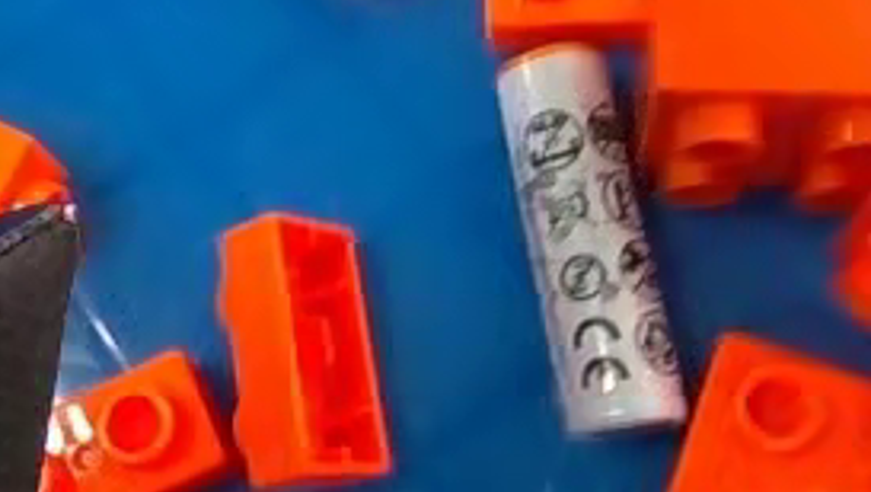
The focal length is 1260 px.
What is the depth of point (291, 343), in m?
0.14
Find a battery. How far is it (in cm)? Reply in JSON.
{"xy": [566, 126], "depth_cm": 14.9}
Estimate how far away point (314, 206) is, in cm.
16.0
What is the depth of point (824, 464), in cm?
13.1
